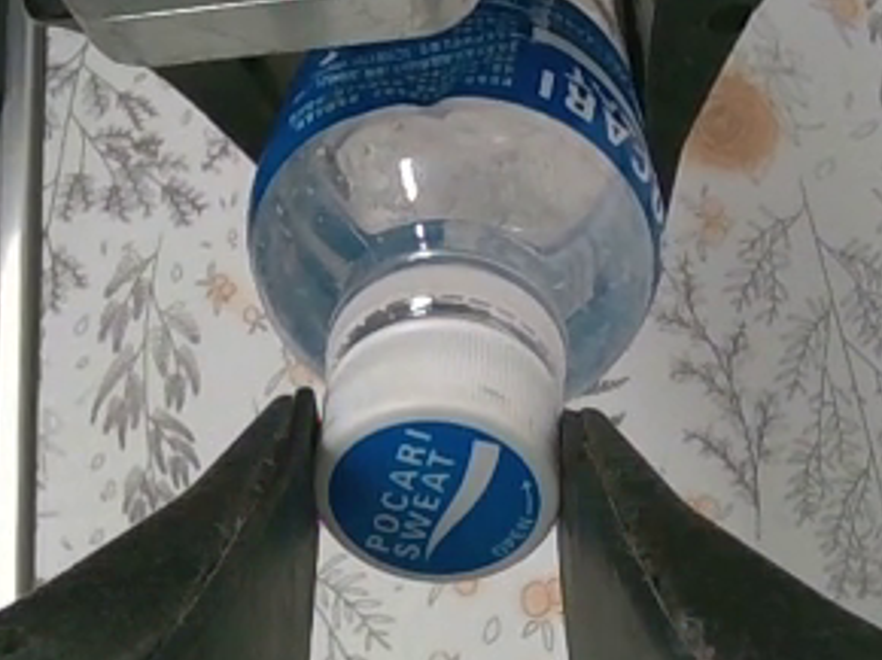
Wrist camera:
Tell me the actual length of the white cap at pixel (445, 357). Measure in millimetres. Best guess, 38 millimetres.
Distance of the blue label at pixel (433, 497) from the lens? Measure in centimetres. Roughly 13.7 centimetres from the viewpoint.
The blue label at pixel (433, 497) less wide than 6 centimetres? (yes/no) Yes.
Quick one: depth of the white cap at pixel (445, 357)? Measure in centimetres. 13.8 centimetres from the camera.
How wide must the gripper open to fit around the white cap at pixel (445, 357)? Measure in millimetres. My estimate is 27 millimetres.
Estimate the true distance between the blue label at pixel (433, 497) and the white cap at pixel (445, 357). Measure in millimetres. Close to 16 millimetres.
